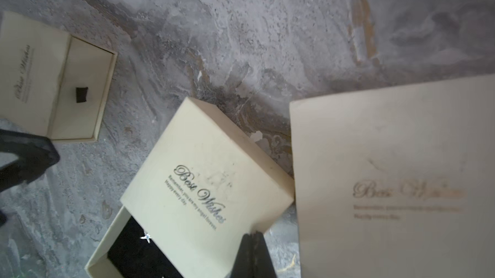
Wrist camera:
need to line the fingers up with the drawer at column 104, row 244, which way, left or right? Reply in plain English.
To line up with the drawer at column 104, row 244, the gripper must shift left.

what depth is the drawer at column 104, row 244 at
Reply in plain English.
The drawer at column 104, row 244 is at a depth of 15.8 cm.

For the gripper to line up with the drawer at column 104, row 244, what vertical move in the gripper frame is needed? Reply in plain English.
For the arm to point straight at the drawer at column 104, row 244, its up/down shift in the gripper's own frame is 5.9 cm down.

